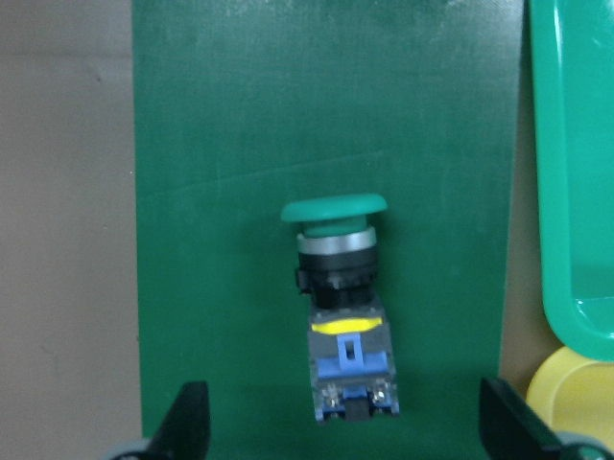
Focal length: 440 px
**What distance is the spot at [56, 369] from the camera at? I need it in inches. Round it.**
10 inches

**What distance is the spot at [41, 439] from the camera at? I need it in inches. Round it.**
10 inches

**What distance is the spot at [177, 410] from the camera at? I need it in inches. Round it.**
5 inches

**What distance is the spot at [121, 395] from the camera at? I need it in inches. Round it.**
10 inches

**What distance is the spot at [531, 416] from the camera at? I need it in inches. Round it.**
5 inches

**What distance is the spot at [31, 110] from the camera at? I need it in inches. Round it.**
10 inches

